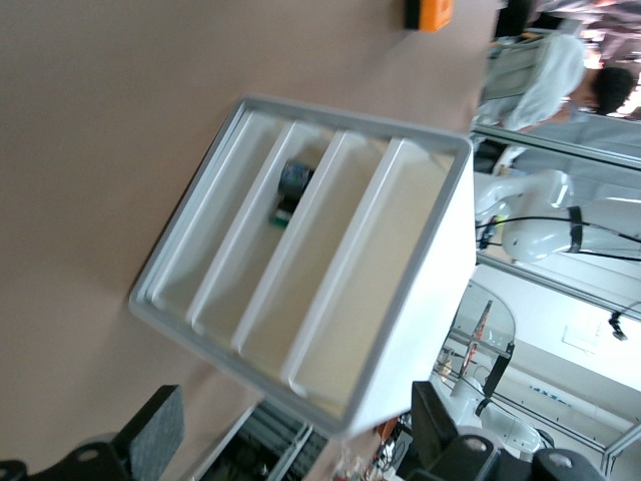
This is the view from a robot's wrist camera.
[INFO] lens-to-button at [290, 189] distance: 45.5cm
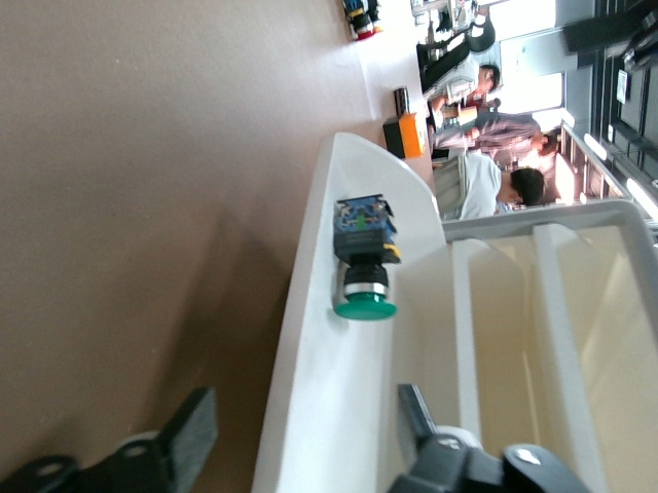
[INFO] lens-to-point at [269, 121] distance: 36.2cm
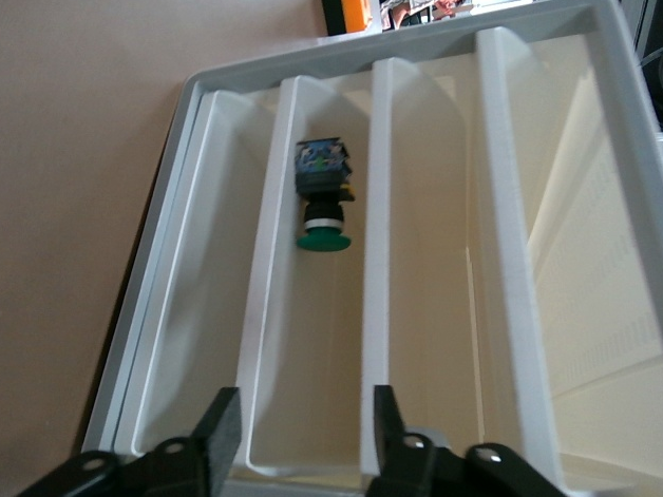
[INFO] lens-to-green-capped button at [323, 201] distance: 28.4cm
